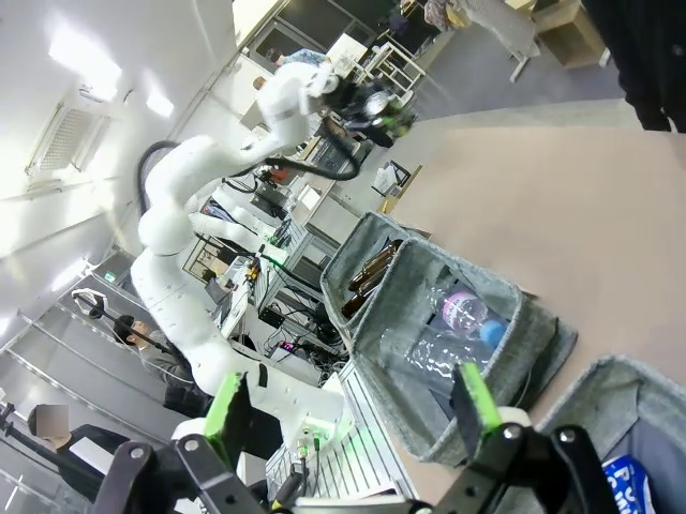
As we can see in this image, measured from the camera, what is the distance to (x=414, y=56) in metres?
5.053

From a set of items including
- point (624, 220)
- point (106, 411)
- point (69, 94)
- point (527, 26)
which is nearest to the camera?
point (624, 220)

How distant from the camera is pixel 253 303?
7.948 feet

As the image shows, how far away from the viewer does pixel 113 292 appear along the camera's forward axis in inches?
179.83

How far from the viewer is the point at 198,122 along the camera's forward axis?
5177mm

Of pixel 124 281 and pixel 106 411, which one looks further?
pixel 124 281

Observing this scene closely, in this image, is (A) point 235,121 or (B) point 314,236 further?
(A) point 235,121

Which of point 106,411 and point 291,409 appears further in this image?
point 106,411

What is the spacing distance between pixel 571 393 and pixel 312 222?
2.039 m

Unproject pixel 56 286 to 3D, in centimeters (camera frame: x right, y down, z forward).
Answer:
(-323.6, 24.8, 350.1)

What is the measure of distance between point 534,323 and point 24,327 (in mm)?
4426

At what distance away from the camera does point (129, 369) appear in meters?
3.846

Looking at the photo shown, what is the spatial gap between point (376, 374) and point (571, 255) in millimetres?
335

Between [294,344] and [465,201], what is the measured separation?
6.625 feet

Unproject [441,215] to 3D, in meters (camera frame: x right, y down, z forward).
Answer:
(0.206, -0.103, 0.800)

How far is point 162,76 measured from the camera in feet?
11.069

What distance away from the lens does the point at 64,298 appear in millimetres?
3673

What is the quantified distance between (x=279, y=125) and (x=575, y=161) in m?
0.644

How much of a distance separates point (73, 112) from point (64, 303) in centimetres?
248.2

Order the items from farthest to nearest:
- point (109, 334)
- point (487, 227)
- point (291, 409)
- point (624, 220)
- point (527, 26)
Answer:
point (109, 334) → point (527, 26) → point (291, 409) → point (487, 227) → point (624, 220)

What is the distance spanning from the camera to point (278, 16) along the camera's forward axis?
499.1 centimetres

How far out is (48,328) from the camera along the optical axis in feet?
10.945

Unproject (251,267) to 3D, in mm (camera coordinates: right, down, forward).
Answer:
(-700, 21, 2871)
